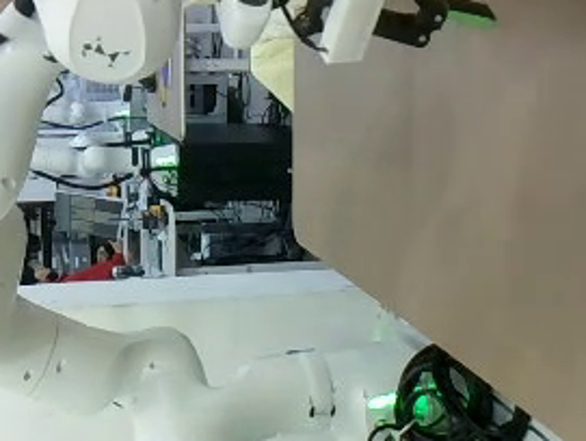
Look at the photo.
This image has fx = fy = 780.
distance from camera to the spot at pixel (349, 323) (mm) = 1963
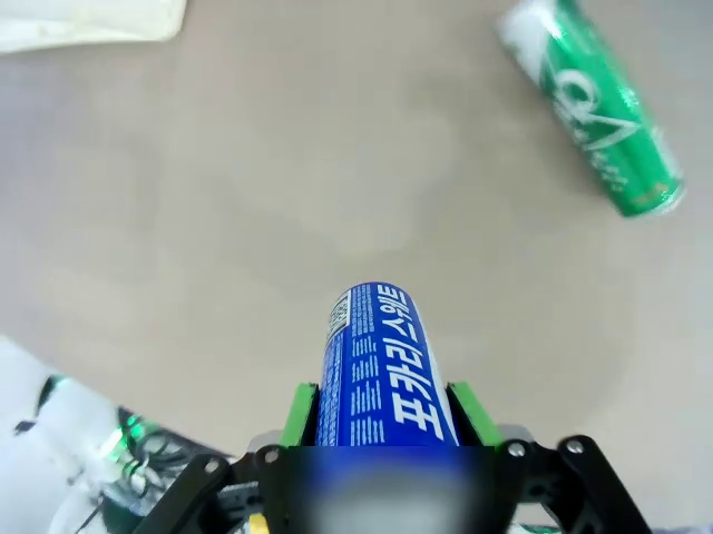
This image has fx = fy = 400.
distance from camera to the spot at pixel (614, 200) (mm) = 198
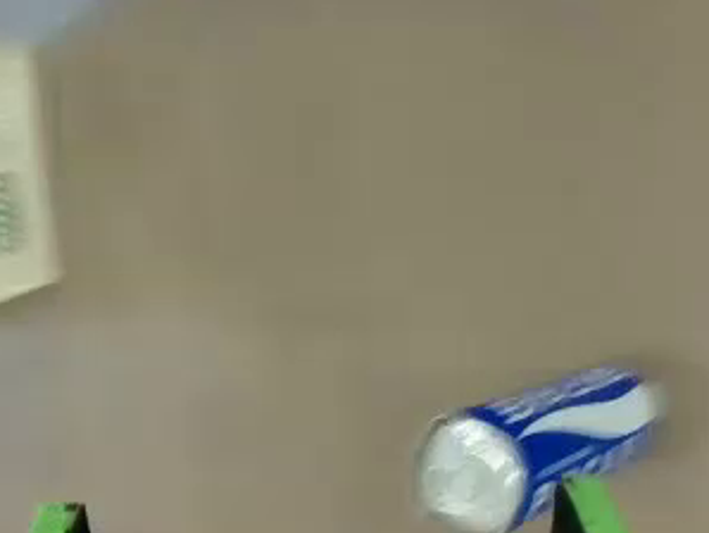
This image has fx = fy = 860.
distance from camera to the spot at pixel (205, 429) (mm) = 640
